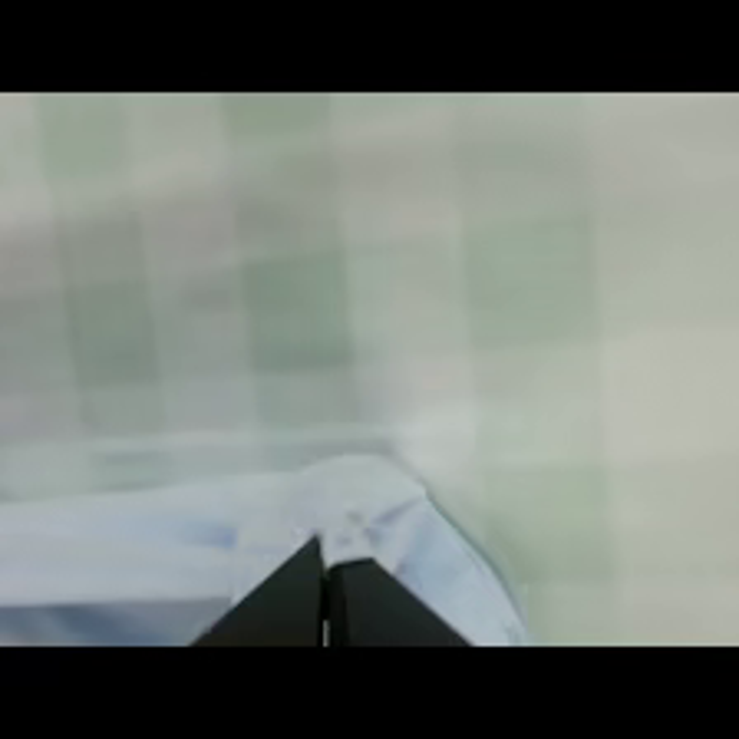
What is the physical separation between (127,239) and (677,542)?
0.698 ft

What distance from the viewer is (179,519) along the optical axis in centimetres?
28.7

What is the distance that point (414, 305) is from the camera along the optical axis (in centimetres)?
24.9

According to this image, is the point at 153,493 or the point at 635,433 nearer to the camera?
the point at 635,433

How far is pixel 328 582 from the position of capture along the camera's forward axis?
6.90 inches

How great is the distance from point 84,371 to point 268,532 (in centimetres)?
9.6

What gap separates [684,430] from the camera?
22.3 cm

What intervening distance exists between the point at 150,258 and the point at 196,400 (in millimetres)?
54

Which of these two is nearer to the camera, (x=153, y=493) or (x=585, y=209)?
(x=585, y=209)

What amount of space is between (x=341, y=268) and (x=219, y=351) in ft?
0.176

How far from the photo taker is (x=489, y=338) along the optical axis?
0.242 metres

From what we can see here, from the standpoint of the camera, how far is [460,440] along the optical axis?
24.9 cm

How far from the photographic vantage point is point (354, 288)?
0.255m

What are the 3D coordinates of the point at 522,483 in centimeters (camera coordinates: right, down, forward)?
(6.5, 2.3, 24.4)

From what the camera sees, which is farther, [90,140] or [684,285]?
[90,140]

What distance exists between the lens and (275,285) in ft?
0.861

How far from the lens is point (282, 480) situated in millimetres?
272

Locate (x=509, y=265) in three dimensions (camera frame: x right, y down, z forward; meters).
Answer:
(0.060, -0.046, 0.238)

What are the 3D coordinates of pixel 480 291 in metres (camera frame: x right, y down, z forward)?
(0.051, -0.038, 0.242)

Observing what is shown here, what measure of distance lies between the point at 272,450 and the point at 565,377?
0.103 m
